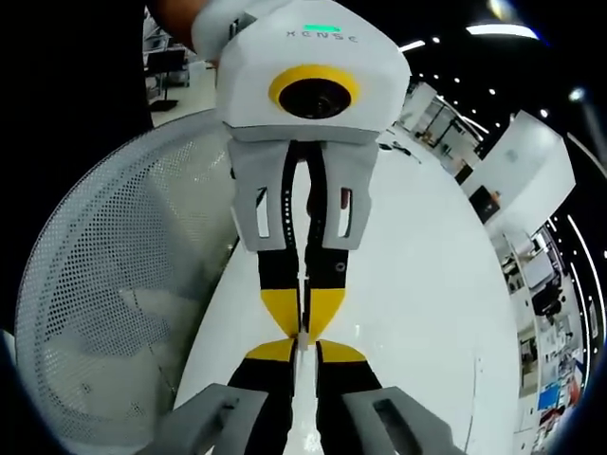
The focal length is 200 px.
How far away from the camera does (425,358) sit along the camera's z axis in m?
0.259

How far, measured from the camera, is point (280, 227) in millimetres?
109

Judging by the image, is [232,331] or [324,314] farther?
[232,331]

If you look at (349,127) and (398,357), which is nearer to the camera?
(349,127)

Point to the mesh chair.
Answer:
(123, 284)

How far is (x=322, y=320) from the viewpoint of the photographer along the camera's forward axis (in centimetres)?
12.5

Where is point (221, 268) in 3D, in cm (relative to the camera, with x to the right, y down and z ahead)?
(-10.9, 3.3, 24.7)

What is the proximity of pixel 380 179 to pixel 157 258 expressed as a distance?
0.579m

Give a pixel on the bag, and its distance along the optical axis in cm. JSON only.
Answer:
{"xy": [303, 379], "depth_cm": 19.3}

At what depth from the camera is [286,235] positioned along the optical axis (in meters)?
0.114

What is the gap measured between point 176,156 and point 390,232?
411 millimetres

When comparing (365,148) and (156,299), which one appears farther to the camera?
(156,299)

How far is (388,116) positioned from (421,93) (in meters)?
6.383

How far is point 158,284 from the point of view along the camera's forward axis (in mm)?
158

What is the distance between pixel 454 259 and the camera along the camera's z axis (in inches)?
18.86

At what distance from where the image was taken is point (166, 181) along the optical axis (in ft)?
0.528

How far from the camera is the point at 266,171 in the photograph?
0.319ft

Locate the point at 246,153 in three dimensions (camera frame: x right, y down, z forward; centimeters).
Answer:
(-3.0, -4.7, 9.2)

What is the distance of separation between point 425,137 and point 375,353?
6.551 m
